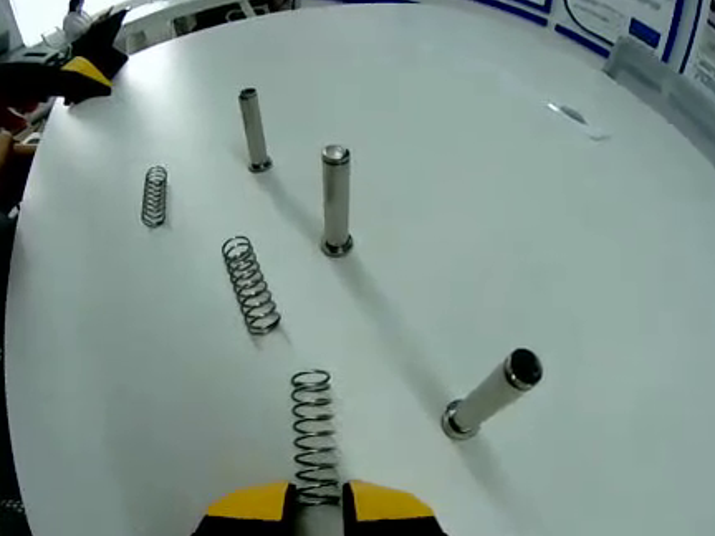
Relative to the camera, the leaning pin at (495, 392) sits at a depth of 9.1 centimetres.
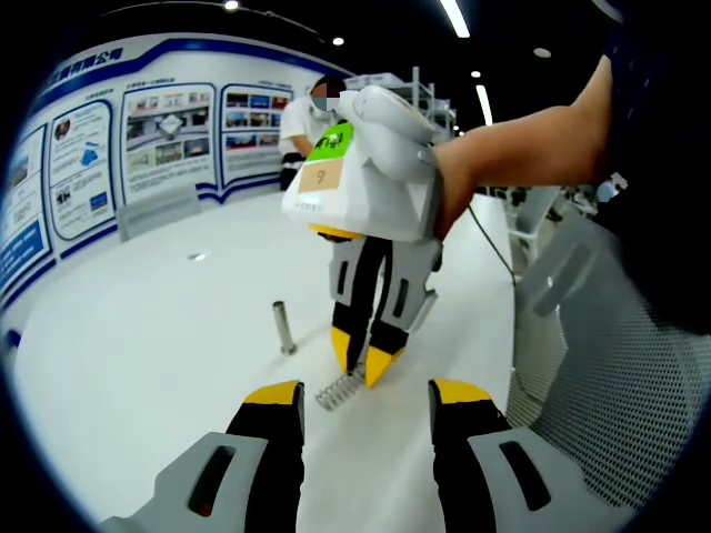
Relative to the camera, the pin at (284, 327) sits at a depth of 20.3 centimetres.
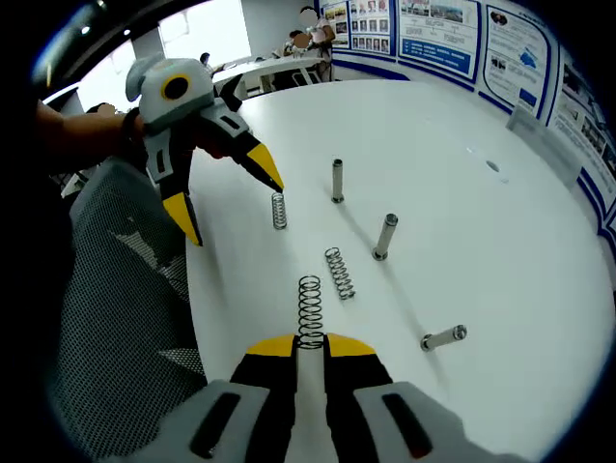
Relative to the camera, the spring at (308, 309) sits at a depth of 17.8 centimetres.
